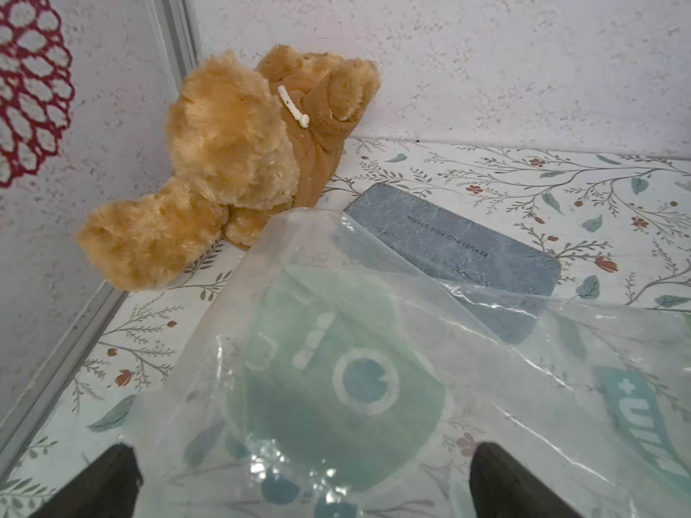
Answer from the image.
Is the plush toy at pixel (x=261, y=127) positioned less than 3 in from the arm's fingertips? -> No.
